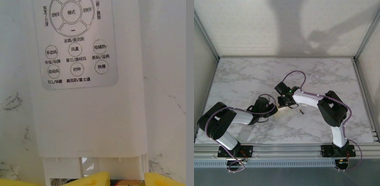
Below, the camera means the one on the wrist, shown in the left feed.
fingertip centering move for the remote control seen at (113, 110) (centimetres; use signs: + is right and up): -0.5, 3.0
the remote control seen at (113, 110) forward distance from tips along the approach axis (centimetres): 1.2
